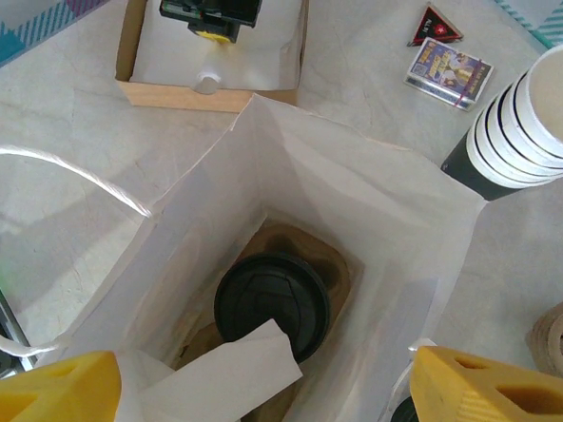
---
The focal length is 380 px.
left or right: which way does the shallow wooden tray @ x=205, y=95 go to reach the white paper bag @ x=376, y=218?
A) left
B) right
B)
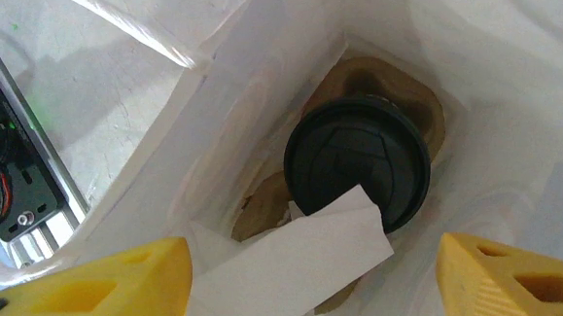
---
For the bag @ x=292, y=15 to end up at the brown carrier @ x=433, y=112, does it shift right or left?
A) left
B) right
B)
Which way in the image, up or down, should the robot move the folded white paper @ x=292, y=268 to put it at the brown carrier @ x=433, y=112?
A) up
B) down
A)
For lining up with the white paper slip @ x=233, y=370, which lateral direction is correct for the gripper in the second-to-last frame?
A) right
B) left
B)
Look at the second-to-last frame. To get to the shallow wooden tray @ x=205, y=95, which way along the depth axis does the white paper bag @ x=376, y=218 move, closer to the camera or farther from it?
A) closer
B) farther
B)
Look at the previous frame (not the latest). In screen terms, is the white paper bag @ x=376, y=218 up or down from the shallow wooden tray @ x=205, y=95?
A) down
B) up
A)
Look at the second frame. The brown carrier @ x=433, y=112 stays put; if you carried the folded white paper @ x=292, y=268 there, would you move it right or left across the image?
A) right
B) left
A)
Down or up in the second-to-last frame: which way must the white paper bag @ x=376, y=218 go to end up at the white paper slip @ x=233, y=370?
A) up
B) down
B)
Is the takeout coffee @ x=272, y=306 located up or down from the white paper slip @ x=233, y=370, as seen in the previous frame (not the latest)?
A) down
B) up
B)
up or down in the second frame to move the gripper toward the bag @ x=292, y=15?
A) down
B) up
B)
